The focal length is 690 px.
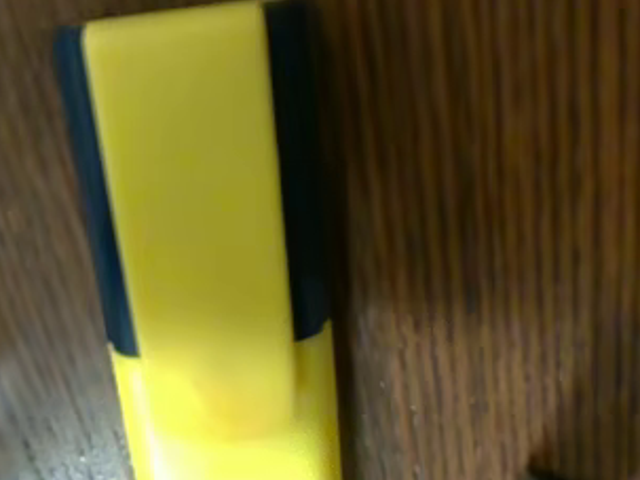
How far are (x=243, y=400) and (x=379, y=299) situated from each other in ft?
0.08

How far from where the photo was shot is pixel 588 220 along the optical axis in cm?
8.8

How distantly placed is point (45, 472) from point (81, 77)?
6.1 cm

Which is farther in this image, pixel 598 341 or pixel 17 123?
pixel 598 341

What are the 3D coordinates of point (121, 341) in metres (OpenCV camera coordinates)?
(-0.021, 0.011, 0.070)

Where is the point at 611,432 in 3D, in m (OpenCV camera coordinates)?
(0.040, 0.027, 0.101)

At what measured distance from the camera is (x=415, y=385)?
9.4cm

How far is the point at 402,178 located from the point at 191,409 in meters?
0.04

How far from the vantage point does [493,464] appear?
0.10m

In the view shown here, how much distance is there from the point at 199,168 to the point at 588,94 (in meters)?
0.05

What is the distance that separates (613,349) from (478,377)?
0.02 metres

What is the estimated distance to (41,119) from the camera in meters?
0.07

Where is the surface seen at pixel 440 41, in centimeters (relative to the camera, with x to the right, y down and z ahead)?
(1.3, -2.2, 7.7)

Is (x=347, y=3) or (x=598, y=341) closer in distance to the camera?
(x=347, y=3)

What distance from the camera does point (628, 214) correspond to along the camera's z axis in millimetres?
89

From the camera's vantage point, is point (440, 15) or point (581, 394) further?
point (581, 394)

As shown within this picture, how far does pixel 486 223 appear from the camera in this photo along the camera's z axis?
0.09m

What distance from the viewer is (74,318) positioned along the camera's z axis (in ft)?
0.28

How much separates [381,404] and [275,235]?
0.04 metres

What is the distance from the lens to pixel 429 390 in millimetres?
95

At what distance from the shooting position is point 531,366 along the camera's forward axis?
9.6 cm
